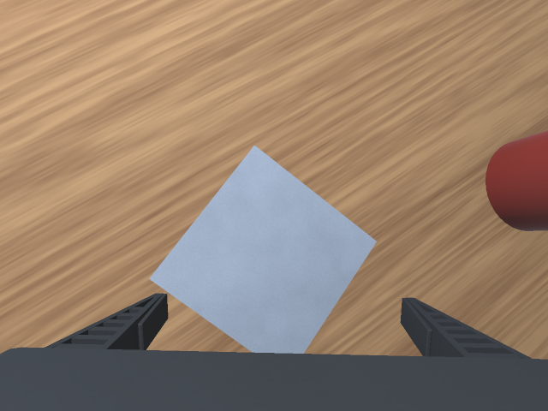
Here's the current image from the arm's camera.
The end effector reaches the tile @ (265, 259) with its fingertips after moving 1.0 centimetres left, 0.6 centimetres up and 4.9 centimetres forward.
The along-axis distance from the fingertips to the spot at (446, 167) works out to 9.6 centimetres.
Reaching the spot at (74, 45) means the fingers travel 12.1 centimetres left, 12.9 centimetres up and 6.1 centimetres forward.
The left/right displacement of the spot at (446, 167) relative to the tool tip is 11.2 centimetres right.
The along-axis distance from the fingertips to the spot at (211, 253) works out to 4.3 centimetres.
